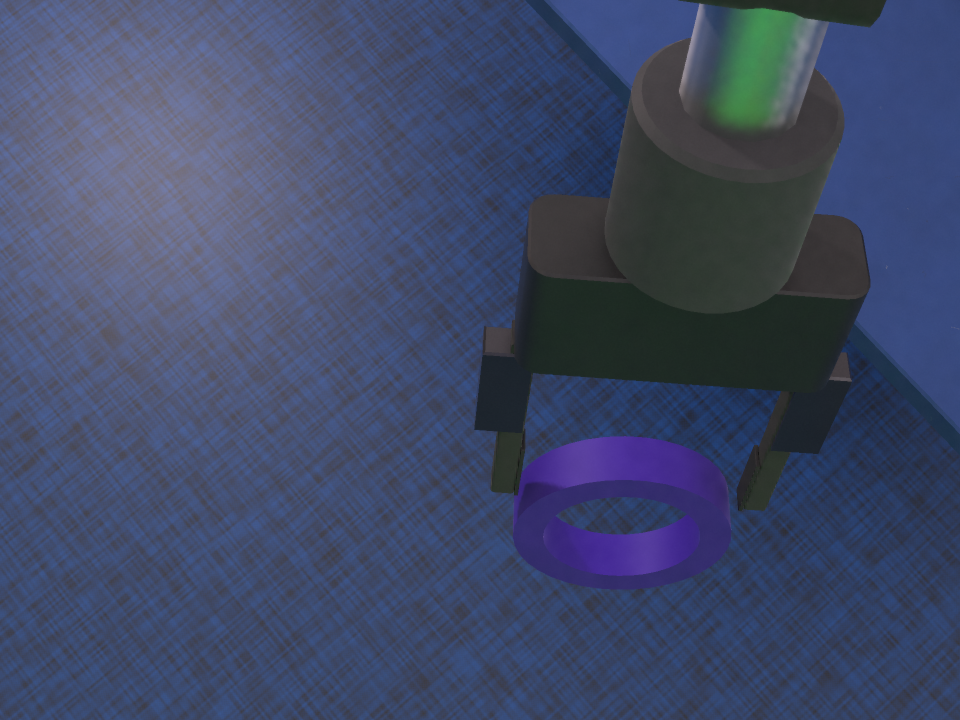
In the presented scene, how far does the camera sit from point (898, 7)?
960 millimetres

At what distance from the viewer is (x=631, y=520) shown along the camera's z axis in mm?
1508

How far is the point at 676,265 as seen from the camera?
0.491m

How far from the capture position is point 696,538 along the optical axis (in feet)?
2.266

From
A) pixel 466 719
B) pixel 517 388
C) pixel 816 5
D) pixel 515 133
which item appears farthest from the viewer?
pixel 515 133

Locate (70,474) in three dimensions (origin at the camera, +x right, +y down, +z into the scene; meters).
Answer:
(-0.443, 0.124, 1.523)

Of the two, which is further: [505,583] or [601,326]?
[505,583]

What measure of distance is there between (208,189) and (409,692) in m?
0.605

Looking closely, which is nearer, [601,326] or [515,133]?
[601,326]

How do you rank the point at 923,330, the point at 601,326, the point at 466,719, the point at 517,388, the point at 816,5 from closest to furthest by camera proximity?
1. the point at 816,5
2. the point at 601,326
3. the point at 517,388
4. the point at 923,330
5. the point at 466,719

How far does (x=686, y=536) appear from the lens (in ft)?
2.307

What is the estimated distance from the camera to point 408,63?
164.0 cm

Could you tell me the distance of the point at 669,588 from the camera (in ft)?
4.887

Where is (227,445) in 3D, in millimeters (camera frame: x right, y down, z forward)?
(-275, 93, 1530)

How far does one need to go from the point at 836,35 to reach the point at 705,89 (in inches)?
21.56

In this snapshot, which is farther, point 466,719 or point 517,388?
point 466,719

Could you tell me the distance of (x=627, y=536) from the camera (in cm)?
72.7

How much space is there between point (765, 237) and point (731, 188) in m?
0.030

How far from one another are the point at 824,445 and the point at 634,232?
1088 millimetres

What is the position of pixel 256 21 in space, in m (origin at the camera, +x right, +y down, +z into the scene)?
(-0.263, -0.398, 1.654)

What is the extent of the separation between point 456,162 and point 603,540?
94.4 cm

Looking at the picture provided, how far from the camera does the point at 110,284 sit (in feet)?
5.170

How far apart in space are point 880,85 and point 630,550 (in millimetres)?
408
